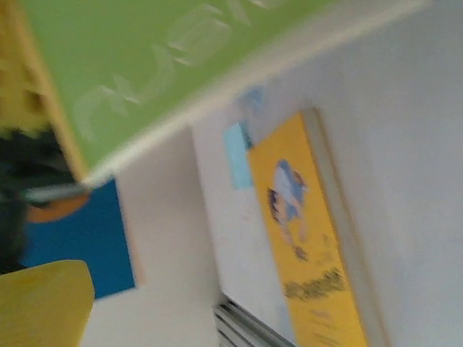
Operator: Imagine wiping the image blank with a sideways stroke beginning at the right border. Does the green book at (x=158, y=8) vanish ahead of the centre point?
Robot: no
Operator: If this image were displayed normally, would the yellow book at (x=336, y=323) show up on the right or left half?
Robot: right
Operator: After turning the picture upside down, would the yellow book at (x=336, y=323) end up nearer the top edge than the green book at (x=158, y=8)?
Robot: yes
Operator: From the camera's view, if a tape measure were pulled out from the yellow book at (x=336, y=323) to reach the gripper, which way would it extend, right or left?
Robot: left
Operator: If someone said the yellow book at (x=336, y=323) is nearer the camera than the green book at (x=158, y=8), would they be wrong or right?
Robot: wrong
